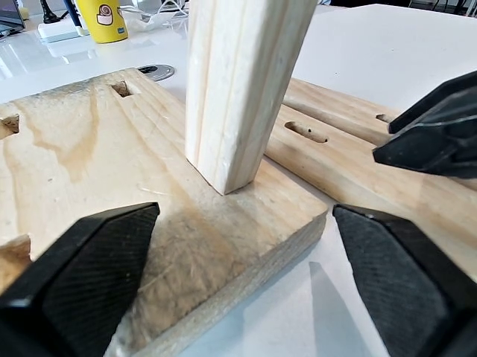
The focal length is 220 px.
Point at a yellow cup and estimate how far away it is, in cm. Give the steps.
Position in the image: (101, 15)
Edges: (86, 23), (122, 14)
Size in the image = sqrt((122 - 86)**2 + (23 - 14)**2) = 37 px
Real size ~ 6.8 cm
Distance from the camera = focal length * real size / size in the image = 220 * 6.8 / 37 = 40.4 cm
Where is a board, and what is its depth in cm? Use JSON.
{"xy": [95, 146], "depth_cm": 14.0}
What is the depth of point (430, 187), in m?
0.110
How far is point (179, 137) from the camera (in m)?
0.136
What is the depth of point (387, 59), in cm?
27.4
